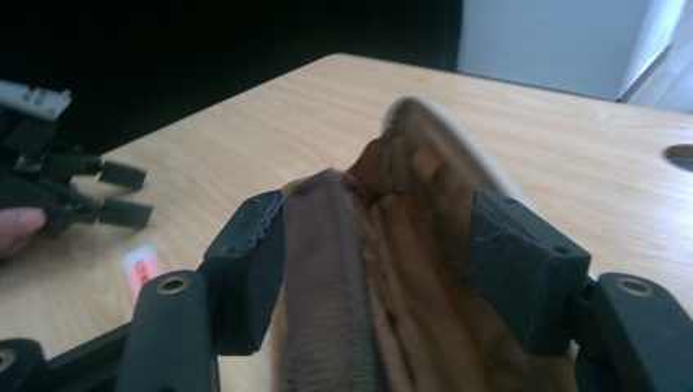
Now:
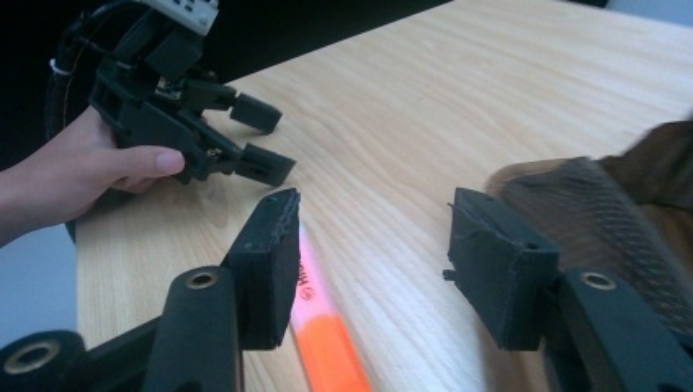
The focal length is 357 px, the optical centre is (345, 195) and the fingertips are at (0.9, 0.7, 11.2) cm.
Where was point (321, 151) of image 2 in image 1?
[180, 196]
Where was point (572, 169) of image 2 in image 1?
[320, 177]
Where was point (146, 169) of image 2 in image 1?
[8, 227]
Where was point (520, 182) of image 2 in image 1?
[295, 191]
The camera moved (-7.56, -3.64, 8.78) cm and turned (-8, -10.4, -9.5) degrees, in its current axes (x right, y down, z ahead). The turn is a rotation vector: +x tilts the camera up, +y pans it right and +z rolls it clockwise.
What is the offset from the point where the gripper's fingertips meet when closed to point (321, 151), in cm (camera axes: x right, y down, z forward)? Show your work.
Same point in image 1: (180, 196)
Lens distortion: small
Without the rotation = (180, 196) rotated by (8, 10.4, 9.5) degrees = (257, 127)
Shift in x = 257 - 321 = -64 px
Pixels from centre = 257 - 345 = -88 px
Depth = (focal length × move right - pixels from centre × move ahead) / shift = (357 × (-7.56) - (-88) × 8.78) / (-64) = (-2698.92 - (-772.64)) / (-64) = -1926.28 / (-64) = 30.1 cm
Right of the camera = (x - centre x) × depth / focal length = (321 - 345) × 30.1 / 357 = -2.0 cm
Down from the camera = (y - centre y) × depth / focal length = (151 - 195) × 30.1 / 357 = -3.7 cm
From the fingertips = (right, down, depth) - fingertips = (-2.0, -3.7, 30.1) - (0.9, 0.7, 11.2) = (-2.9, -4.4, 18.9) cm
Between the fingers? no
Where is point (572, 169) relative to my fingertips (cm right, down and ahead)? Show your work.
Same point in image 1: (320, 177)
Lens distortion: small
Without the rotation = (320, 177) rotated by (8, 10.4, 9.5) degrees = (393, 128)
Shift in x = 393 - 572 = -179 px
Pixels from centre = 393 - 345 = 48 px
Depth = (focal length × move right - pixels from centre × move ahead) / shift = (357 × (-7.56) - 48 × 8.78) / (-179) = (-2698.92 - 421.44) / (-179) = -3120.36 / (-179) = 17.4 cm
Right of the camera = (x - centre x) × depth / focal length = (572 - 345) × 17.4 / 357 = 11.1 cm
Down from the camera = (y - centre y) × depth / focal length = (169 - 195) × 17.4 / 357 = -1.3 cm
From the fingertips = (right, down, depth) - fingertips = (11.1, -1.3, 17.4) - (0.9, 0.7, 11.2) = (10.2, -2.0, 6.2) cm
Between the fingers? no
